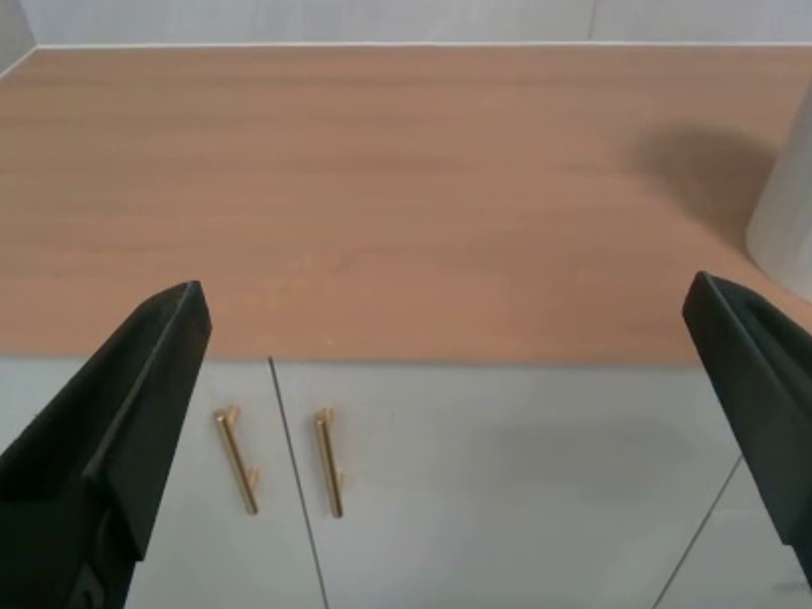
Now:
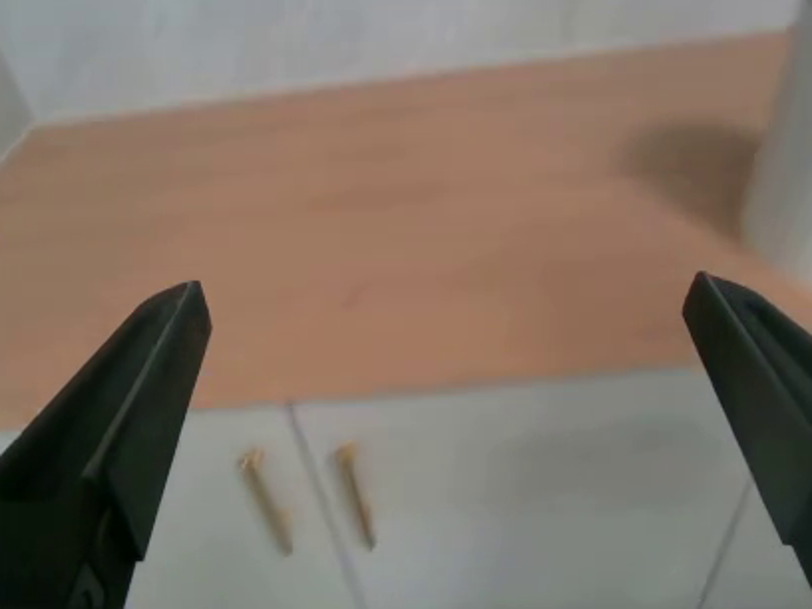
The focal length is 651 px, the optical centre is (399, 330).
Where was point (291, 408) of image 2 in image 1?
[272, 367]
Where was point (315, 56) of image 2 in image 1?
[334, 15]
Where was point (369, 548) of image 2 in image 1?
[336, 516]
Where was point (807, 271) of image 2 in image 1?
[808, 288]
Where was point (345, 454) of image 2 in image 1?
[323, 419]
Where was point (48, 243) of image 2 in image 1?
[40, 172]
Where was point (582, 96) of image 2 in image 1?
[600, 88]
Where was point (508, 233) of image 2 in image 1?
[513, 216]
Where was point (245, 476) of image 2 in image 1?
[220, 431]
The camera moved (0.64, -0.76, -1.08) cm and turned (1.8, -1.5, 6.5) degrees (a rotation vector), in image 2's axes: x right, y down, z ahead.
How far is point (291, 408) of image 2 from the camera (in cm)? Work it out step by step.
Match in image 1: (272, 367)
Lens distortion: small
Without the rotation = (272, 367) rotated by (-1.8, 1.5, -6.5) degrees = (295, 400)
Parallax in y = 400 - 408 = -8 px, too small to triangulate
Depth: about 51.4 cm
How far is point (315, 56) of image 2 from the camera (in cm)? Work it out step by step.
Match in image 1: (334, 15)
Lens distortion: small
Without the rotation = (334, 15) rotated by (-1.8, 1.5, -6.5) degrees = (318, 49)
Parallax in y = 49 - 56 = -7 px, too small to triangulate
Depth: about 92.6 cm
